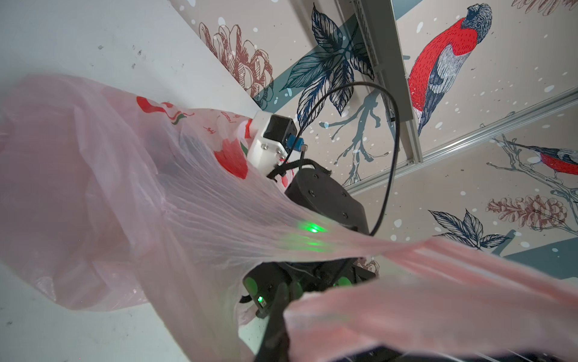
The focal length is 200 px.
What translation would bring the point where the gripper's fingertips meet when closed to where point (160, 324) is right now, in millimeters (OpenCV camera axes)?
(-137, 99, 125)

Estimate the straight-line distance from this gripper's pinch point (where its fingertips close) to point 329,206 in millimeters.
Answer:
69

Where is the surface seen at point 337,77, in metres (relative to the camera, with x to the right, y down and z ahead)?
(0.156, -0.293, 0.648)

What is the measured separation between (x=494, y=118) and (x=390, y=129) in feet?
1.32

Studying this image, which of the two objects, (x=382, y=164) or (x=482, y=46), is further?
(x=382, y=164)

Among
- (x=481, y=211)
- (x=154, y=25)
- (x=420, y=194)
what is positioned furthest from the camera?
(x=420, y=194)

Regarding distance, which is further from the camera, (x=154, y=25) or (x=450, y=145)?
(x=450, y=145)

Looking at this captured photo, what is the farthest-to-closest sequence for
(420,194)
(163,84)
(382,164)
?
(382,164), (420,194), (163,84)

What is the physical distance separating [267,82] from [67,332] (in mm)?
624

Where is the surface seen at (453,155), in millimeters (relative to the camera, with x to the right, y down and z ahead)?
(701, -84, 858)

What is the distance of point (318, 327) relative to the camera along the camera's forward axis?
84 mm

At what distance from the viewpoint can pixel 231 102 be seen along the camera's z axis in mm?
527

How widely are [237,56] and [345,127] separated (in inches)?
17.60

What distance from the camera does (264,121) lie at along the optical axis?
0.752ft

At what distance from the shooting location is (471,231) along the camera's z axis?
70.4 centimetres

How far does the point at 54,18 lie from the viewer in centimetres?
24.5

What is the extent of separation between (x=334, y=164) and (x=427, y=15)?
548mm

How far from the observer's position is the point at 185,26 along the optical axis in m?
0.48

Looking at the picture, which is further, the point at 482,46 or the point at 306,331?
the point at 482,46

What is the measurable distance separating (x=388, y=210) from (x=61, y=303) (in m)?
0.97

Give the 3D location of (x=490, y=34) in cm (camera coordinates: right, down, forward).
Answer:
(58.5, -38.3, 58.6)

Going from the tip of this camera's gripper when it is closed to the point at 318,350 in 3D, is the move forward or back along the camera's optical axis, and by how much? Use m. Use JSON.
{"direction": "back", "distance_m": 0.034}

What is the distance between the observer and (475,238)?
688 millimetres

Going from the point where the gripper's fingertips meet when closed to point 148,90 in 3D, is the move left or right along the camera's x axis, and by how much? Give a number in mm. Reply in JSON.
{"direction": "left", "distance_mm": 221}

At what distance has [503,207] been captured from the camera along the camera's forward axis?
0.69m

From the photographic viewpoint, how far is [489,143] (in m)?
0.80

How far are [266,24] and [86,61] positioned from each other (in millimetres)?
409
